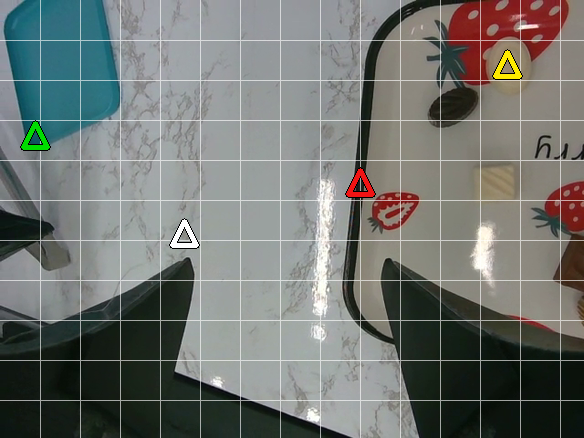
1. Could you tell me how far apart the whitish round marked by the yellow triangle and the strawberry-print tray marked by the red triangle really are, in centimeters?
~12.8 cm.
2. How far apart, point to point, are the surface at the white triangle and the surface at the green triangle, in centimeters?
~29.4 cm.
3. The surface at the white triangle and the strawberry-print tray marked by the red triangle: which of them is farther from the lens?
The surface at the white triangle.
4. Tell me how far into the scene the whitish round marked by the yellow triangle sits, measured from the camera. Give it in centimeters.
~24.0 cm.
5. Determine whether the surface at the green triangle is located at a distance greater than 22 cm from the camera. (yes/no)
Yes.
